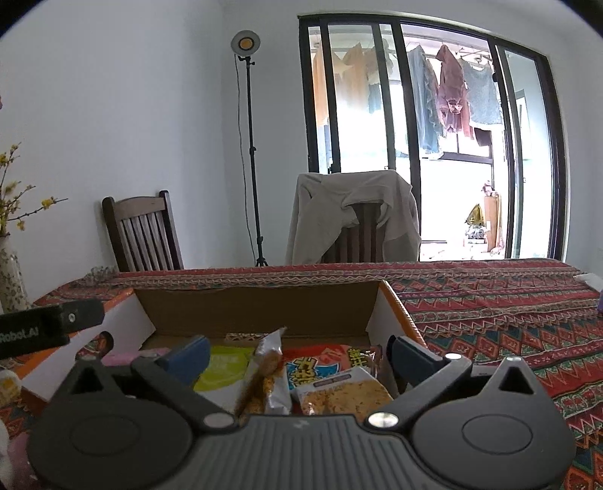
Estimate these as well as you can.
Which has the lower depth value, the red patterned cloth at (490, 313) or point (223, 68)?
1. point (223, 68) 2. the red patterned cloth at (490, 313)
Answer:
2. the red patterned cloth at (490, 313)
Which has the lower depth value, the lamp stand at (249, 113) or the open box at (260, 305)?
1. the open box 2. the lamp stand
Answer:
1. the open box
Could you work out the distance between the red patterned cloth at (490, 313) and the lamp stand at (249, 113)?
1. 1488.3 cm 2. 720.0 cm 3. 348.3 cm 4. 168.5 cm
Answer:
4. 168.5 cm
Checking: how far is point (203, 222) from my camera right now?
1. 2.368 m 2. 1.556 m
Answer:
2. 1.556 m
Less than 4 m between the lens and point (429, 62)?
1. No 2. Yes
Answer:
2. Yes
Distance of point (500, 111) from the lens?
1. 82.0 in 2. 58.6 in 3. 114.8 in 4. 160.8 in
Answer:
1. 82.0 in
